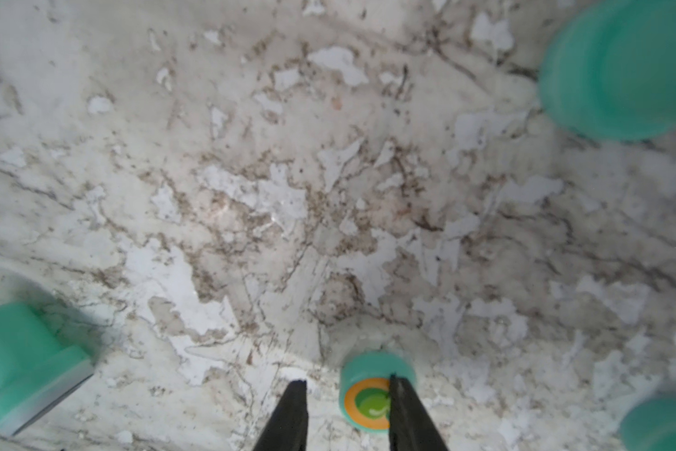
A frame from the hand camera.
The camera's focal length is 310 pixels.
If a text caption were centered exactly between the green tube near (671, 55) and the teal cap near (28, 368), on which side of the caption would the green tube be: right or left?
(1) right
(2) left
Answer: (1)
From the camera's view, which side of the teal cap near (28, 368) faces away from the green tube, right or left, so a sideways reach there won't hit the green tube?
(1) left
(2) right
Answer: (1)
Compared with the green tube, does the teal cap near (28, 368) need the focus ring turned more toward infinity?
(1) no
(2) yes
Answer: (2)
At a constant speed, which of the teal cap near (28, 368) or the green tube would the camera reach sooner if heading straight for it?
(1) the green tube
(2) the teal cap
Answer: (1)
